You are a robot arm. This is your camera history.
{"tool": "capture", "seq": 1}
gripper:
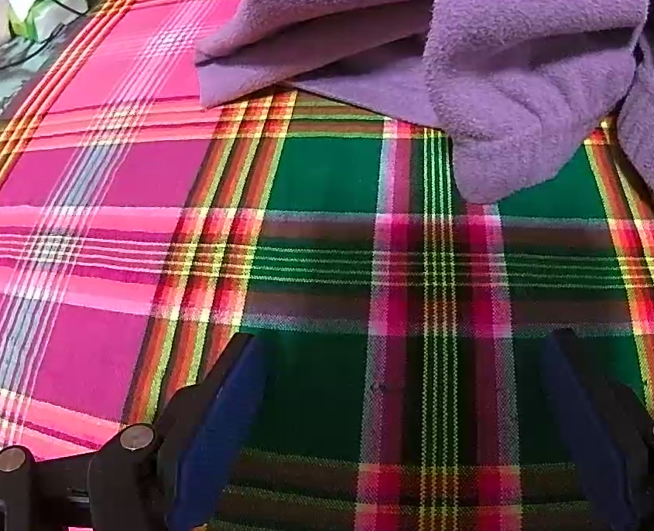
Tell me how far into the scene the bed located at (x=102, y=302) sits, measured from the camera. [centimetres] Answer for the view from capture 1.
The depth is 15.0 centimetres.
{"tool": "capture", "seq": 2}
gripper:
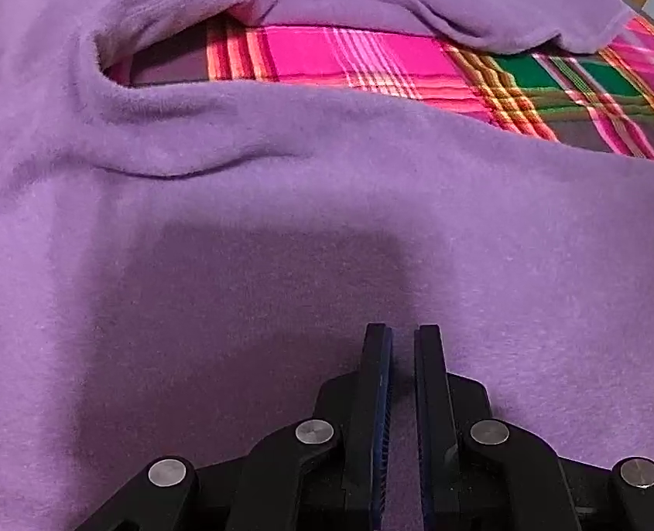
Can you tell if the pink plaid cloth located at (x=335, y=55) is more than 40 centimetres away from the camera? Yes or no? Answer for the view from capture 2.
no
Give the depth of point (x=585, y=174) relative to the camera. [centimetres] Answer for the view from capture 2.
Depth: 18.5 centimetres.
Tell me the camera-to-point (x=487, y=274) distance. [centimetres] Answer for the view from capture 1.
Approximately 13.5 centimetres.
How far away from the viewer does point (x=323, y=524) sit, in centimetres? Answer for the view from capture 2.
It's about 7.0 centimetres away.
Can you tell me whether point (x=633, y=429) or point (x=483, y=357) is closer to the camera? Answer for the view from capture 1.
It's point (x=633, y=429).
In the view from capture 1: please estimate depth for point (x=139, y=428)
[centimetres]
It's 8.4 centimetres away.
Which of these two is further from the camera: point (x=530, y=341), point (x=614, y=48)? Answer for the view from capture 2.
point (x=614, y=48)
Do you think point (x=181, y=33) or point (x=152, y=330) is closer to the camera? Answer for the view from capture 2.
It's point (x=152, y=330).
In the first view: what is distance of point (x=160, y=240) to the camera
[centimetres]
16.1 centimetres, roughly.
